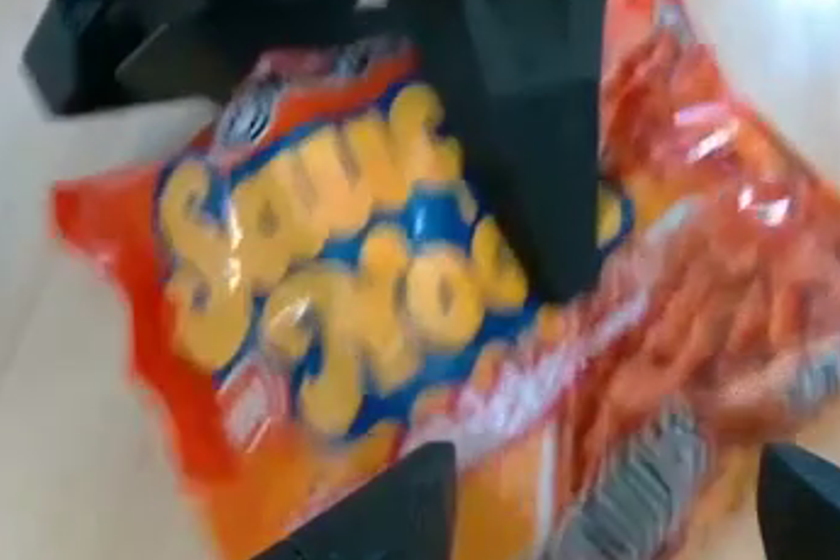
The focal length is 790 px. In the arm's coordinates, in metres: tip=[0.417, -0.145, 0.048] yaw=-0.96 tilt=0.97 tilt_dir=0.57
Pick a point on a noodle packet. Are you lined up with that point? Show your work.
Noodle packet: pixel (346, 337)
Going straight down, the gripper lands at: (592, 507)
Error right in the image ≈ -0.037 m
Error up in the image ≈ 0.016 m
Image right, in the arm's axes = (cos(yaw), sin(yaw)) = (cos(-0.96), sin(-0.96)) = (0.574, -0.819)
Image up, in the arm's axes = (-sin(yaw), cos(yaw)) = (0.819, 0.574)
Move = error right × image right + error up × image up = -0.037 × (0.574, -0.819) + 0.016 × (0.819, 0.574) = (-0.008, 0.039) m
New position = tip + move = (0.417, -0.145) + (-0.008, 0.039) = (0.409, -0.106) m
Length of the move = √((-0.008)² + 0.039²) = 0.040 m
Lined up (within 0.02 m)? 0.040 ≥ 0.02, so no
